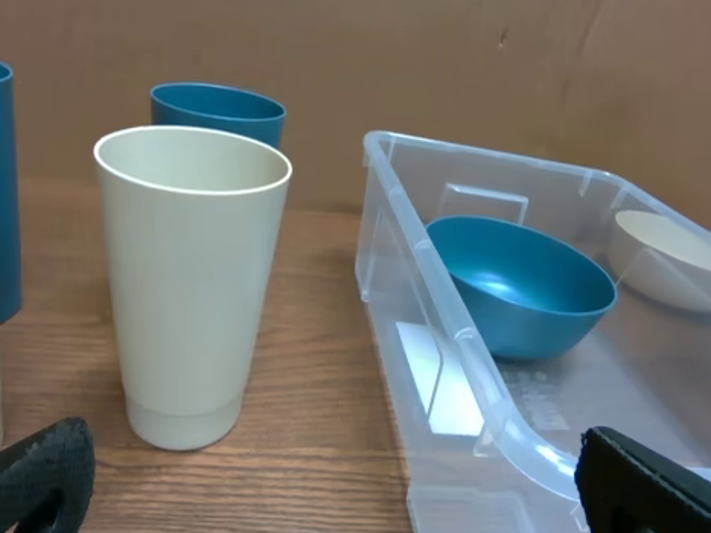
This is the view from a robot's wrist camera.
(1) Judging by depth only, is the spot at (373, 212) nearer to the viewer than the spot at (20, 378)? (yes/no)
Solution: no
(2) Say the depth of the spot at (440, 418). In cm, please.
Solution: Approximately 23.6 cm.
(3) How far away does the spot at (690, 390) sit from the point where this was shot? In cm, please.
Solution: Estimated at 39.2 cm.
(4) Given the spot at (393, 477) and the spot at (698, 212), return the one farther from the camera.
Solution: The spot at (698, 212) is the farther one.
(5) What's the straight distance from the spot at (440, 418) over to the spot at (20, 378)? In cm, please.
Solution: Roughly 25.9 cm in a straight line.
